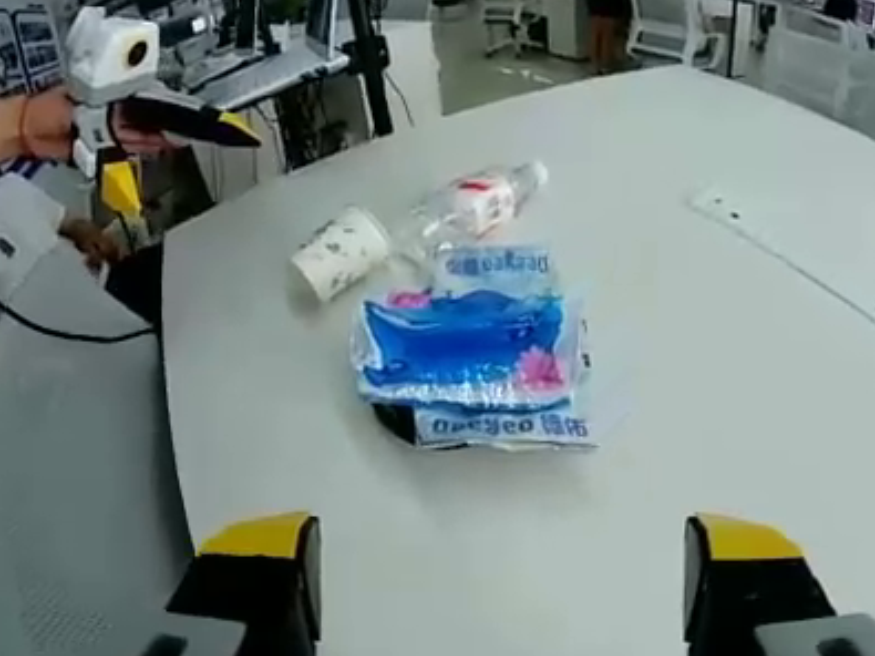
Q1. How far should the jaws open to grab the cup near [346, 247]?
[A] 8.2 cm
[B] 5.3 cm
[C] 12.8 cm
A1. A

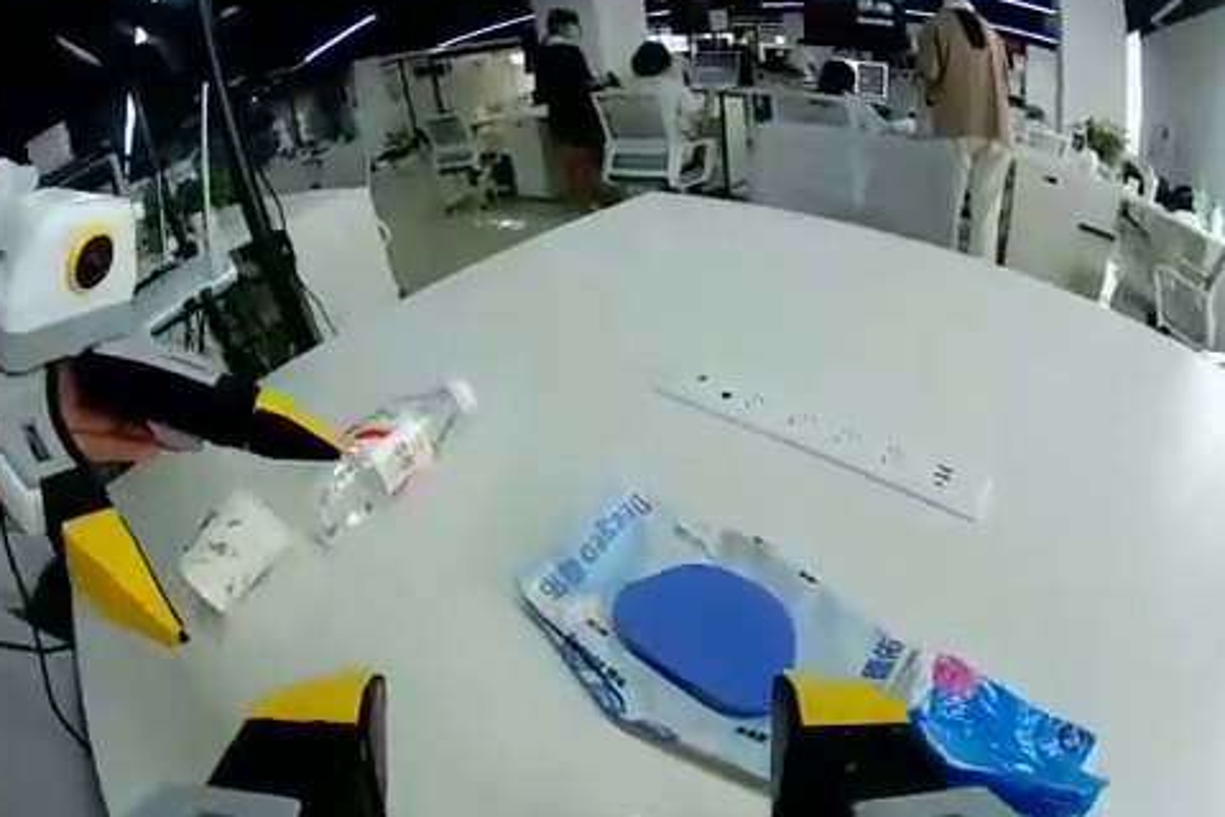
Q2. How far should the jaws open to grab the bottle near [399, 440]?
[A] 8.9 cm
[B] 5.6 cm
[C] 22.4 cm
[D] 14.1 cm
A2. B

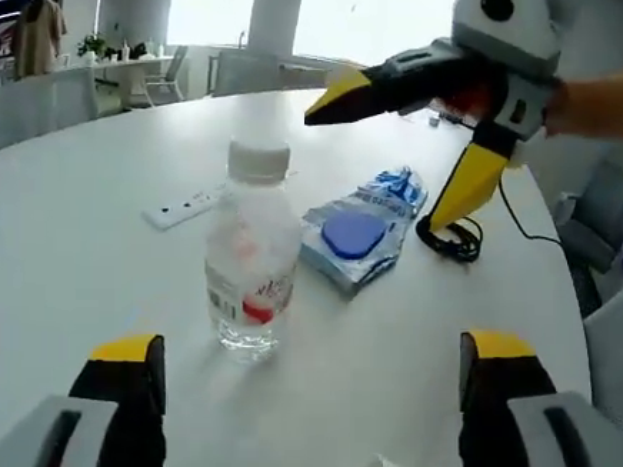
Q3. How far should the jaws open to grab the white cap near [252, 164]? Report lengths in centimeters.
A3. 1.9 cm

